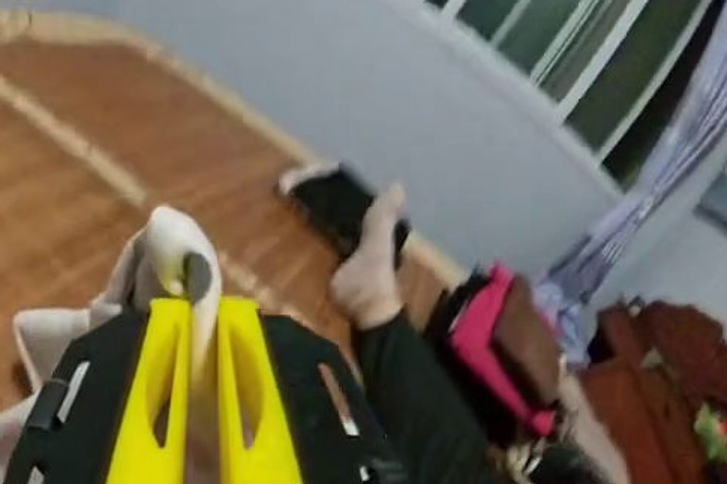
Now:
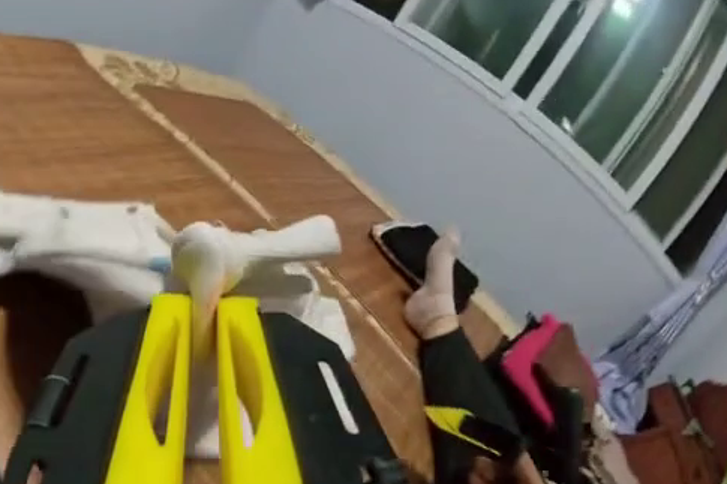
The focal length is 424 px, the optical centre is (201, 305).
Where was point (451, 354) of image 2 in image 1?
[396, 341]
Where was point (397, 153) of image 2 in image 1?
[302, 78]
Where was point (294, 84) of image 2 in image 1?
[180, 14]
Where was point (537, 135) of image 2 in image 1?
[454, 48]
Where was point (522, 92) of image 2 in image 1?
[436, 2]
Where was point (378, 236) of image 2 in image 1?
[287, 190]
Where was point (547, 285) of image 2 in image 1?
[475, 205]
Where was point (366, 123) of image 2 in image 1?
[264, 49]
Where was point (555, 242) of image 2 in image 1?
[482, 161]
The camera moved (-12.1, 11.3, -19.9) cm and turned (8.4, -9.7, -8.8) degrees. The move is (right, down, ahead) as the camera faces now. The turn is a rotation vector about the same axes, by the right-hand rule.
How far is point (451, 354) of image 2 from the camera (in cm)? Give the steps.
In image 1: (396, 341)
Lens distortion: too large to triangulate
Estimated depth ≈ 80.3 cm
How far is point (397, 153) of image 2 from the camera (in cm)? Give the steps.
In image 1: (302, 78)
Lens distortion: too large to triangulate
Estimated depth ≈ 230.0 cm
